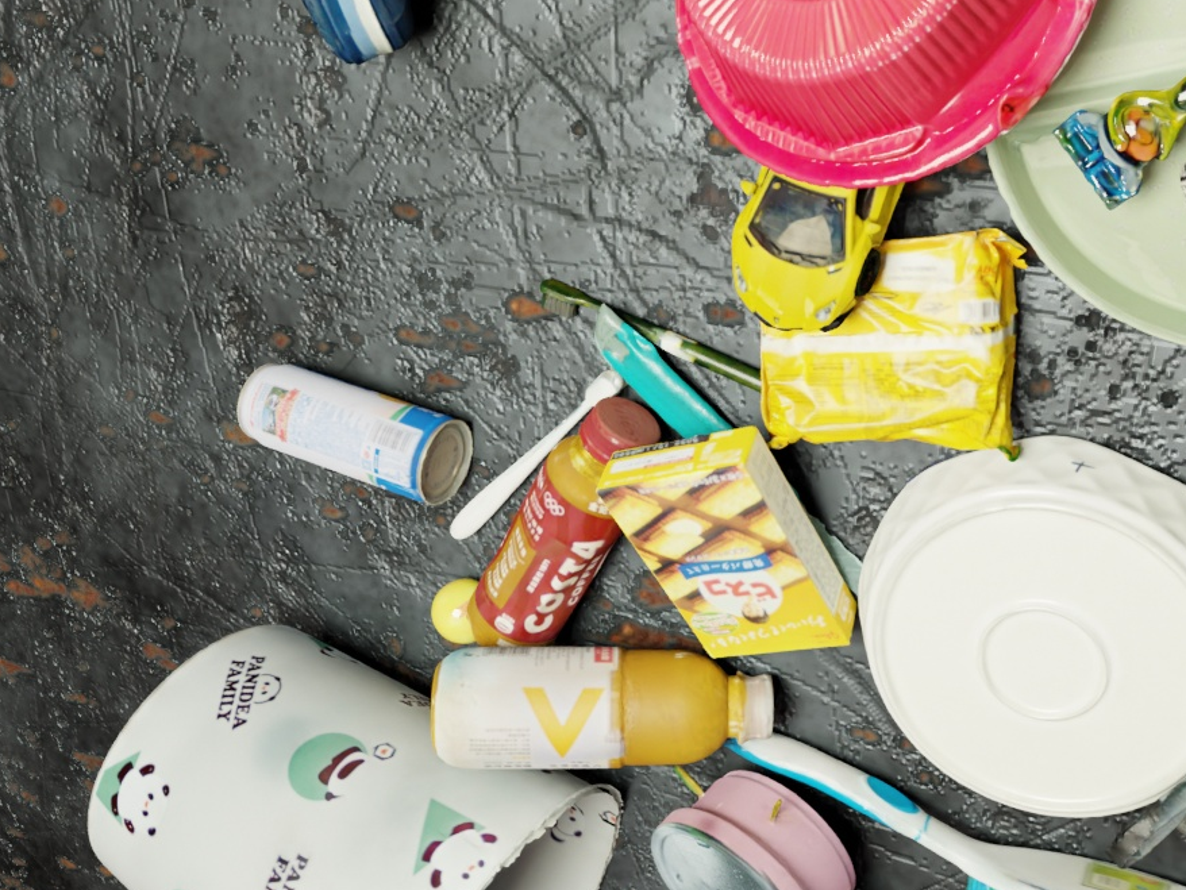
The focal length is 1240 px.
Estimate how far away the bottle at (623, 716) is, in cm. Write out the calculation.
Opposite edges: (430, 708), (774, 708)
Real span across the view ≈ 19.5 cm
Span in the image = 774 - 430 = 344 px
Distance from the camera = focal length × real span / span in the image = 1240 × 19.5 / 344 = 70.3 cm
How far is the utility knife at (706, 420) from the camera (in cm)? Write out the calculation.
Opposite edges: (588, 306), (857, 582)
Real span across the view ≈ 20.6 cm
Span in the image = √((857 - 588)² + (582 - 306)²) = 385 px
Distance from the camera = focal length × real span / span in the image = 1240 × 20.6 / 385 = 66.3 cm
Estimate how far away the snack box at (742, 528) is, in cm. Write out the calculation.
Opposite edges: (665, 443), (792, 651)
Real span across the view ≈ 12.8 cm
Span in the image = √((792 - 665)² + (651 - 443)²) = 244 px
Distance from the camera = focal length × real span / span in the image = 1240 × 12.8 / 244 = 65.0 cm
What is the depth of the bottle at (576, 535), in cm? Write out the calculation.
Opposite edges: (633, 400), (500, 643)
Real span across the view ≈ 15.7 cm
Span in the image = √((633 - 500)² + (643 - 400)²) = 277 px
Distance from the camera = focal length × real span / span in the image = 1240 × 15.7 / 277 = 70.3 cm
